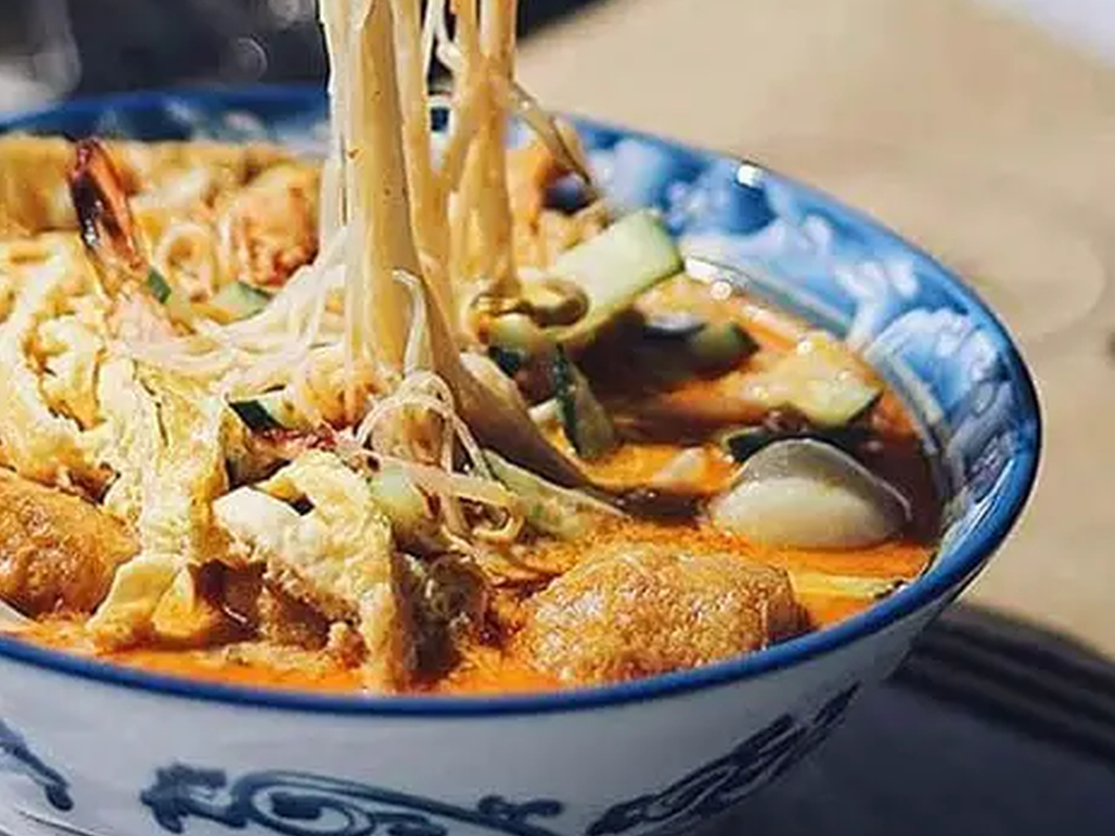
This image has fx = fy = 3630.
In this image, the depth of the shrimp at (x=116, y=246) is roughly 59.3 centimetres.
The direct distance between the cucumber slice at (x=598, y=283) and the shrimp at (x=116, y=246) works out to 8.0 centimetres.
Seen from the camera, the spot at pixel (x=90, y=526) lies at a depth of 52.7 centimetres.
